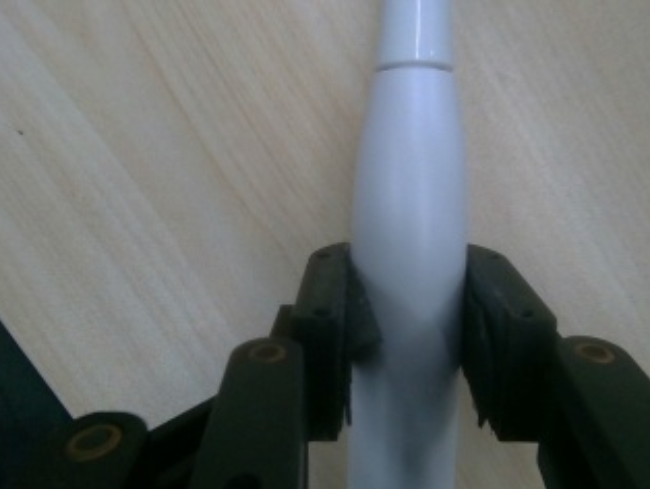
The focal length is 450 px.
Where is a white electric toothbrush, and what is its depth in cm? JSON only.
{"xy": [408, 199], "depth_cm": 8.1}
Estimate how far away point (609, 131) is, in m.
0.112
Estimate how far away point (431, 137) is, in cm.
8.0
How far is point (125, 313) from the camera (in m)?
0.120
